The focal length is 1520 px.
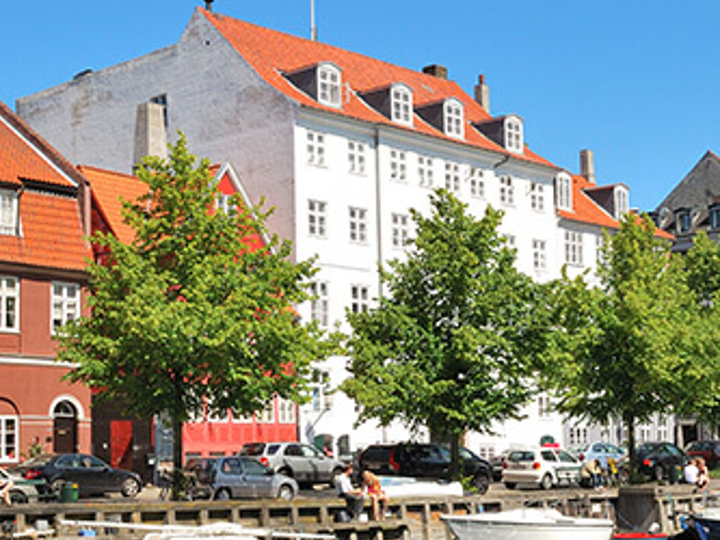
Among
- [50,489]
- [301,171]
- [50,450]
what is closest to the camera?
[50,489]

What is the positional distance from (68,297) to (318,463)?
11.4 metres

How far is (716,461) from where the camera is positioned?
68.0 meters

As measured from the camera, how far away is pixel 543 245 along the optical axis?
3122 inches

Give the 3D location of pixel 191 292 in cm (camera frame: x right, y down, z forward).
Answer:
(-495, 67, 4432)

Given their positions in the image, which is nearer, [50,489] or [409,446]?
[50,489]

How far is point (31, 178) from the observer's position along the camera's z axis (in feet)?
183

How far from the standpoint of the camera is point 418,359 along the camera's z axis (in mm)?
52064

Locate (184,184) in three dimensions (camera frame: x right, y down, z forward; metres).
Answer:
(-5.38, -2.63, 46.36)

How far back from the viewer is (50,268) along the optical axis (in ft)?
179

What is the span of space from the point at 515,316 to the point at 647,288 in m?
9.45

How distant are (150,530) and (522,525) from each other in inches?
473

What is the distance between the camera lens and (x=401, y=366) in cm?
5207

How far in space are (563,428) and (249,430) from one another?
2196cm

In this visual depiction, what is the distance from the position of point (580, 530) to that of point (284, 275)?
11997mm

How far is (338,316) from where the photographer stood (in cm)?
6571

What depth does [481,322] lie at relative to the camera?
52.6 m

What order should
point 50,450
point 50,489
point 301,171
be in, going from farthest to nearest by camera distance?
point 301,171 → point 50,450 → point 50,489

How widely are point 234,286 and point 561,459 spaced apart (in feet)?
63.8

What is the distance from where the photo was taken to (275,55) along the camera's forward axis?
70.0m

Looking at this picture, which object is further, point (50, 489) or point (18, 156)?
point (18, 156)

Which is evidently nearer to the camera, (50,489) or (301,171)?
(50,489)

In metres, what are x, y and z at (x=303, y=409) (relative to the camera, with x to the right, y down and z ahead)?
(-2.36, 5.84, 63.58)
